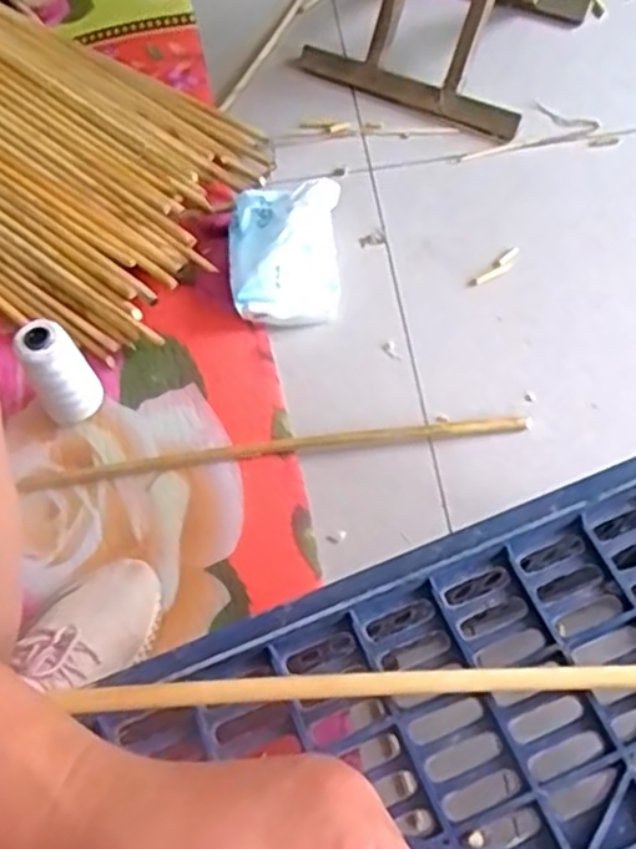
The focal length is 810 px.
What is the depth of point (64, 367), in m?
0.71
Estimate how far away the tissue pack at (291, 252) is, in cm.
81.1
